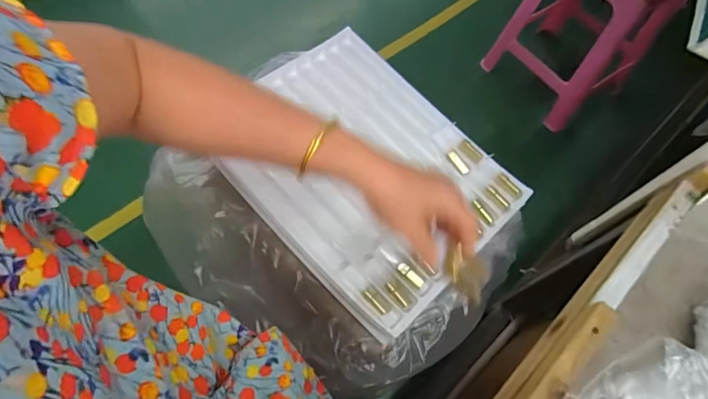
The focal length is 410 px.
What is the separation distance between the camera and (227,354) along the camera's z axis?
400 mm

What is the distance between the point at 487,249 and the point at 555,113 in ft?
2.87

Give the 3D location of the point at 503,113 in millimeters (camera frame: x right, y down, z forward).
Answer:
(507, -292, 1390)

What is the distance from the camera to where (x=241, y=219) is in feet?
1.97

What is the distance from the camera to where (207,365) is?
0.35m

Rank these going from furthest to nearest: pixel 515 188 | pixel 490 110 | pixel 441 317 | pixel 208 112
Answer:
pixel 490 110, pixel 515 188, pixel 441 317, pixel 208 112

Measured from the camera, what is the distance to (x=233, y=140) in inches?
13.06

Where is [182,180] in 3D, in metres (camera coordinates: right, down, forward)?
(-0.256, -0.028, 0.611)

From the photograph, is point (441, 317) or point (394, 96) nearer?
point (441, 317)

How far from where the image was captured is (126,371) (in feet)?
0.88

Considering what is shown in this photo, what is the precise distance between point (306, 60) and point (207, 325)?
44.7 centimetres

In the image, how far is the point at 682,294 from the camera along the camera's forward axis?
394mm

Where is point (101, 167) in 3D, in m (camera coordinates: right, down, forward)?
(-0.780, -0.099, 1.263)

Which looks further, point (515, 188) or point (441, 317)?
point (515, 188)

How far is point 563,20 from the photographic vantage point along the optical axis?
1405 millimetres

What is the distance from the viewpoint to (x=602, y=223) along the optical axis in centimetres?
61.5

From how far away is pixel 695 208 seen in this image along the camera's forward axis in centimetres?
44.3

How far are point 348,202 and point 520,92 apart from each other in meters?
1.07

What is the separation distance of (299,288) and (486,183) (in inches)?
12.31

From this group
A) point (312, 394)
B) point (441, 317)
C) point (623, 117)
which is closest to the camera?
point (312, 394)

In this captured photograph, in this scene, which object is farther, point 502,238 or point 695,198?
point 502,238

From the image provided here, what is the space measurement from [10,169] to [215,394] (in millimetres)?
249

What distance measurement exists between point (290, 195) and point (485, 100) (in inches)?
42.70
